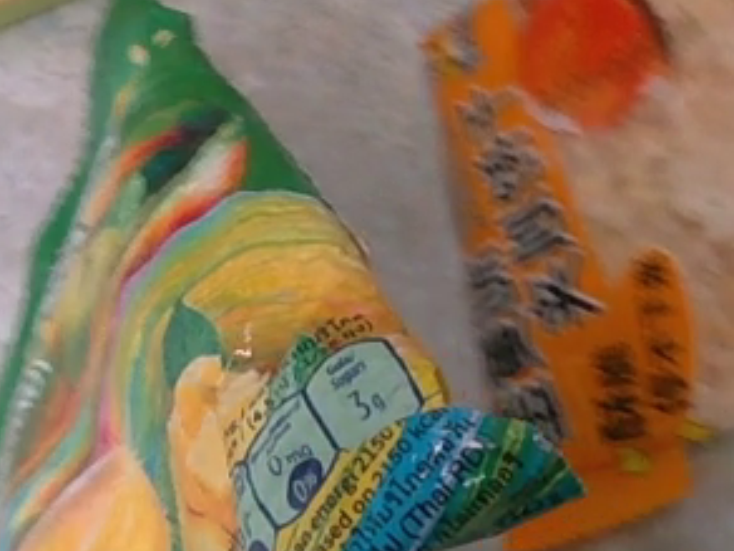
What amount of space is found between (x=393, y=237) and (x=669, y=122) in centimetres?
6.3

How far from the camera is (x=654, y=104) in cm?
15.0

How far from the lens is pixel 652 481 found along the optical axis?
148 mm

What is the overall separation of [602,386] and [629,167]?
33 millimetres

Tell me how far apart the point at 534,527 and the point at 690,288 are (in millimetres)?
45

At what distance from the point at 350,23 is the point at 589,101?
0.256ft

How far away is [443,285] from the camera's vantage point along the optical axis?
18.6cm

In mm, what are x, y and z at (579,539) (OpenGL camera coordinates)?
(33, -41, -158)

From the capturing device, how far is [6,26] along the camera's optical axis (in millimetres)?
294

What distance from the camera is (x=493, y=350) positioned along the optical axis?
0.545 feet

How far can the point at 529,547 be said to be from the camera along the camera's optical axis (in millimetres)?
159

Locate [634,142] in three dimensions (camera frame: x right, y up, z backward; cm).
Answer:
(4.0, 2.0, -15.2)

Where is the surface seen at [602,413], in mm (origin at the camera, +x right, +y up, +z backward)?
(35, -21, -152)

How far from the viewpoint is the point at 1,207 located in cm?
27.3

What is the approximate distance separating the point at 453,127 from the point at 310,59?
0.057m

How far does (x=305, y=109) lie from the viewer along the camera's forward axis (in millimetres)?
219

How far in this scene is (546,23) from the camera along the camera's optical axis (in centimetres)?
16.6
